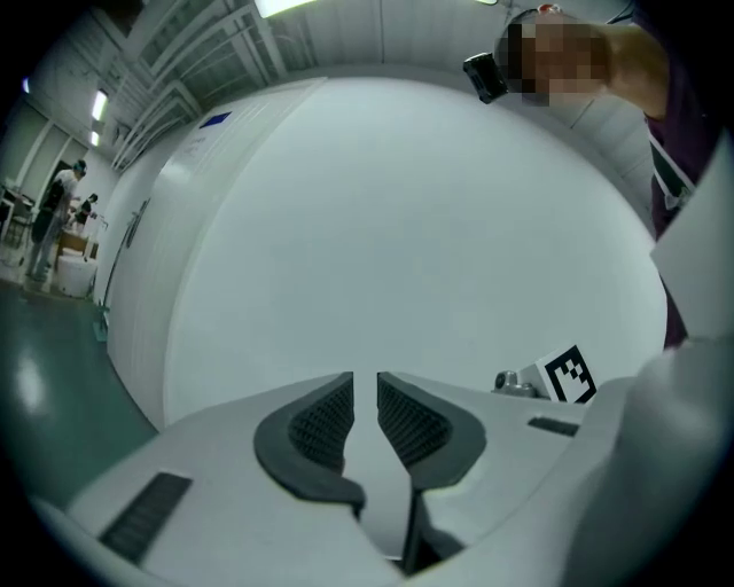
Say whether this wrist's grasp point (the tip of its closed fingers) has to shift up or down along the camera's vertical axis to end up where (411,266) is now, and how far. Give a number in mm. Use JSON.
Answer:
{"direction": "up", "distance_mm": 114}

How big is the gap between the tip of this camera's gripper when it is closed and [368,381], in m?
0.318

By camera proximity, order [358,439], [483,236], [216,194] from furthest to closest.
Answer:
1. [216,194]
2. [483,236]
3. [358,439]

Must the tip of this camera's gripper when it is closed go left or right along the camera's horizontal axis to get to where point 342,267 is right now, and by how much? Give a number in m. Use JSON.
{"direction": "left", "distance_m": 0.068}

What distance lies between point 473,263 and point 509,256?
13.2cm

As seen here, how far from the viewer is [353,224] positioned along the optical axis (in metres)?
0.445

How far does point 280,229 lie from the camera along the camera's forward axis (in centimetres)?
45.9

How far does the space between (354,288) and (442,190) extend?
1.273ft

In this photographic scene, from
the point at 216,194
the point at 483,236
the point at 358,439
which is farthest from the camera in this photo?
the point at 216,194

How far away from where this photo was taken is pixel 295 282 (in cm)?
43.0

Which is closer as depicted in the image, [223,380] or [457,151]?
[223,380]

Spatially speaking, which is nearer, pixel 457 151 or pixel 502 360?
pixel 502 360

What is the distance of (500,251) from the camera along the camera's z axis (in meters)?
0.410

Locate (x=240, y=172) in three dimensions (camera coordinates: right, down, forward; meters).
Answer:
(-0.504, -0.475, 0.519)

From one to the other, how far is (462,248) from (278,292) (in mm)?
503

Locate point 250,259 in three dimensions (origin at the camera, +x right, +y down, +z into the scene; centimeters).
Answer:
(-34.0, -9.2, 45.0)

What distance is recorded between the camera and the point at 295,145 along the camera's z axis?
20.58 inches

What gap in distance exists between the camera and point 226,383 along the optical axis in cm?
40.0

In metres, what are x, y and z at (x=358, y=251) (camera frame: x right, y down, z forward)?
(-0.020, -0.100, 0.432)

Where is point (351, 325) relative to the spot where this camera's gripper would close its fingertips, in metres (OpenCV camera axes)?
(-0.043, 0.028, 0.296)

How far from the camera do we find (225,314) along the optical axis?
429 mm

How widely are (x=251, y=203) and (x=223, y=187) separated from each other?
227 millimetres

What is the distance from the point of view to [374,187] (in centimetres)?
46.2

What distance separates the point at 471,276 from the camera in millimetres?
404

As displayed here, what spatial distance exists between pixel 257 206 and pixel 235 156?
0.405 metres

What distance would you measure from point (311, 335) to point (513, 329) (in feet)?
1.740

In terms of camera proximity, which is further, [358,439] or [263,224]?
[263,224]
